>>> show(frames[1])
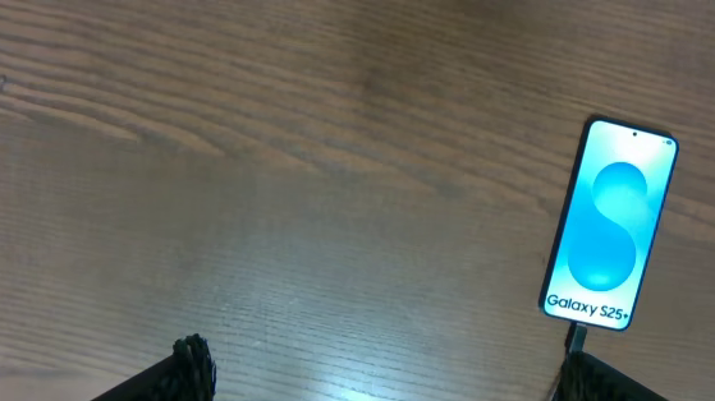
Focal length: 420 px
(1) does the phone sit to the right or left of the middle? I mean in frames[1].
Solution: Right
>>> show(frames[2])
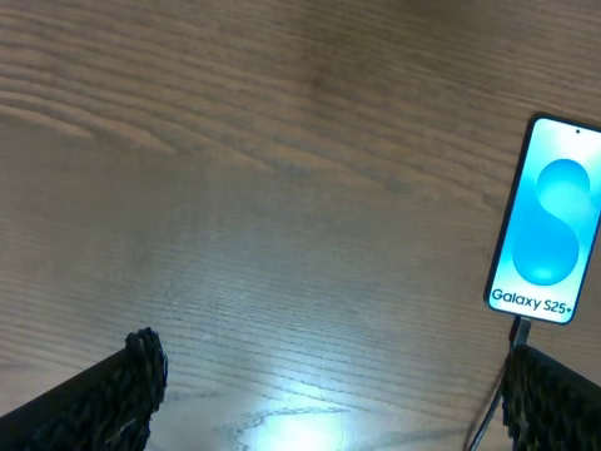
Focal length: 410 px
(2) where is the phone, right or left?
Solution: Right
